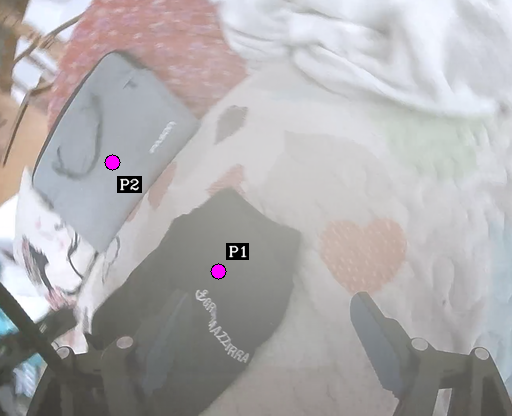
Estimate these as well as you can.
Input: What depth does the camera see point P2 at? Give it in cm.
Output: 42.7
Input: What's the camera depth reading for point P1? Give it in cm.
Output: 18.4
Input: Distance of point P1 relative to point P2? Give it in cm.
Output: 38.5
